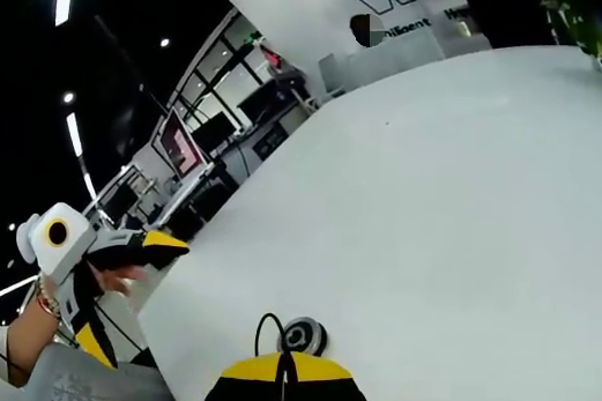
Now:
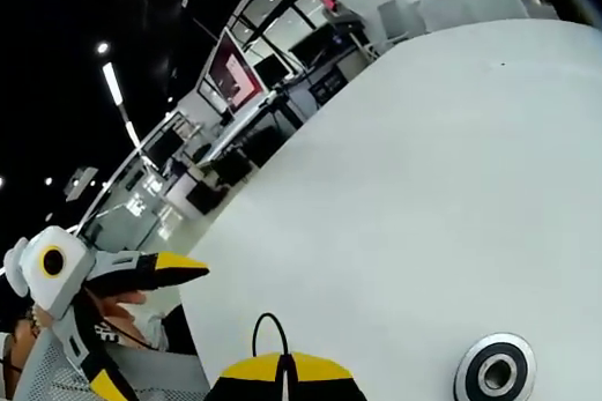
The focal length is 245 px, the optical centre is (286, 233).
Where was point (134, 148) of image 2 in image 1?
[91, 201]
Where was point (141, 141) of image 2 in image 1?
[98, 194]
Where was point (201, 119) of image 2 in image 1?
[155, 175]
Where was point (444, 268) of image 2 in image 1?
[289, 291]
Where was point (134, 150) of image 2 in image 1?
[91, 203]
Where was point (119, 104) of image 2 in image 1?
[79, 155]
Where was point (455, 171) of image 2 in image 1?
[313, 229]
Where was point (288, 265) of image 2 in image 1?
[211, 300]
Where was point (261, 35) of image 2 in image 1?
[212, 90]
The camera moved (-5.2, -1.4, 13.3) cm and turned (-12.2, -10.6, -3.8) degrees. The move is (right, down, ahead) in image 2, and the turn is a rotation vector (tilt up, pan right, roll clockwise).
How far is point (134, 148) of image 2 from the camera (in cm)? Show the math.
Match in image 1: (91, 201)
Lens distortion: too large to triangulate
Estimated depth ≈ 429.2 cm
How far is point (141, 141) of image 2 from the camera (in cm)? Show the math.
Match in image 1: (98, 194)
Lens distortion: too large to triangulate
Estimated depth ≈ 431.2 cm
